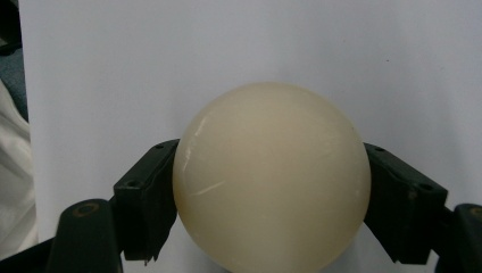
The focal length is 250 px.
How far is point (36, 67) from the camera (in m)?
0.120
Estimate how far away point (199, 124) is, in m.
0.072
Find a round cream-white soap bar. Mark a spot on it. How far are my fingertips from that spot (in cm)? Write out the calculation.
Where the fingertips would meet: at (259, 155), depth ~ 11.2 cm
Round cream-white soap bar: at (272, 167), depth ~ 6.4 cm
Ahead = object depth - fingertip depth = 6.4 - 11.2 = -4.8 cm
Right of the fingertips ~ -0.1 cm
Down from the fingertips ~ 0.0 cm
Straight-line distance = sqrt(ahead**2 + right**2 + down**2) = sqrt((-4.8)**2 + (-0.1)**2 + 0.0**2) = 4.8 cm
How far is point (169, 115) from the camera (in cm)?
11.4
